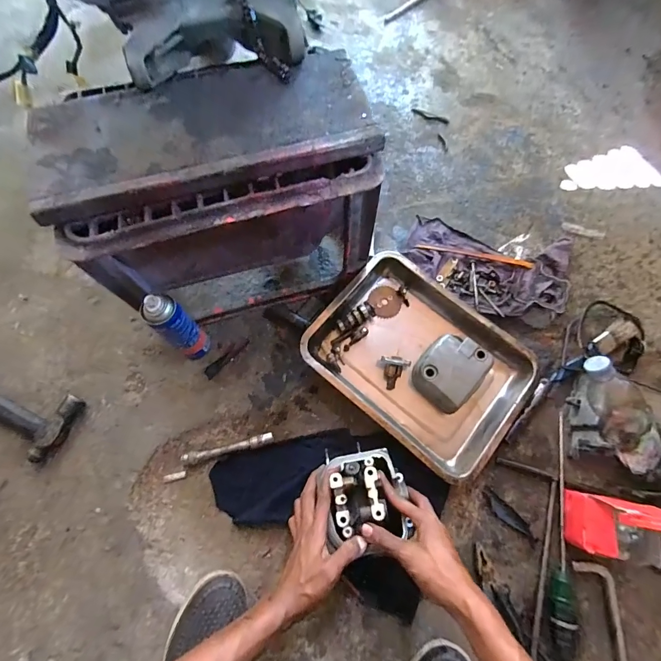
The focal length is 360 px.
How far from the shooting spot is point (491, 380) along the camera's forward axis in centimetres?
64.4

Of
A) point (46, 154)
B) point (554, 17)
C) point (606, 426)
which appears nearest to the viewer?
point (46, 154)

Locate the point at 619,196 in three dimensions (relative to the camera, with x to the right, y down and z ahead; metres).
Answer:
(0.618, -0.287, 0.769)

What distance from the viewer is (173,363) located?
64.2 cm

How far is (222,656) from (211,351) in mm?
414

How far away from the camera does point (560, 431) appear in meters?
0.612

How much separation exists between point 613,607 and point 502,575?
0.158m

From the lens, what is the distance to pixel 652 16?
92.2 cm

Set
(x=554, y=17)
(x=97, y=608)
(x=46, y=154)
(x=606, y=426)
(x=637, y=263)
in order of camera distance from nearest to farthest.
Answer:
(x=46, y=154) → (x=97, y=608) → (x=606, y=426) → (x=637, y=263) → (x=554, y=17)

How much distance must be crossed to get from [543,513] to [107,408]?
2.447 feet

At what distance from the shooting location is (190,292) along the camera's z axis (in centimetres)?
69.5

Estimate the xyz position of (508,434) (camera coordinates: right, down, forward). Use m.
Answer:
(0.294, 0.172, 0.593)

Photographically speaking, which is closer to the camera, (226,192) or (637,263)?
(226,192)

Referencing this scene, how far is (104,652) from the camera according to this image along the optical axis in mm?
495

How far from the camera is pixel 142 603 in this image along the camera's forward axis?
0.509m

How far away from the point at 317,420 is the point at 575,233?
0.641 meters

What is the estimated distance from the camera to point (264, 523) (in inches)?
22.43

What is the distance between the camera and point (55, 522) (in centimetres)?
55.4

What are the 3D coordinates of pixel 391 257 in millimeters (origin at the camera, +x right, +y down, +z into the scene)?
(113, -134, 663)

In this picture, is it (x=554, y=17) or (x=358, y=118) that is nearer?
(x=358, y=118)

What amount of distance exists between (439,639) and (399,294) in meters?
0.536

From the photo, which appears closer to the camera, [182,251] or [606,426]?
[182,251]

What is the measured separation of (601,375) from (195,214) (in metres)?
0.594
